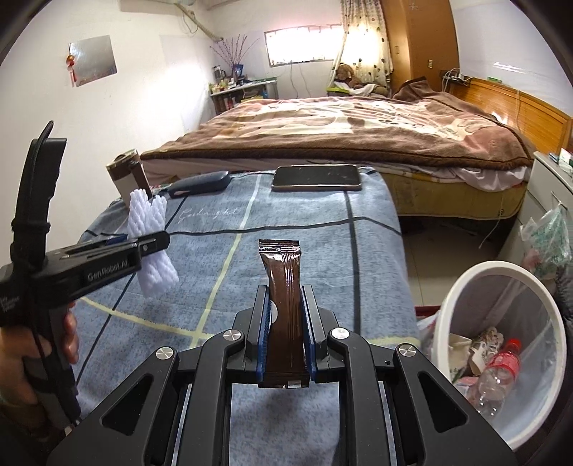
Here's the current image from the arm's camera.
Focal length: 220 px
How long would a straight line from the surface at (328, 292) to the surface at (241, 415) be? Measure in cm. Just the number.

14.5

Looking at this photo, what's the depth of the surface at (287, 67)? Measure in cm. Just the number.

212.4

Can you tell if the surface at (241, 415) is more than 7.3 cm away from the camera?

Yes

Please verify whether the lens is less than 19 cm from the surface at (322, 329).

Yes

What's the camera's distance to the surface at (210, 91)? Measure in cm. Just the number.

210.8

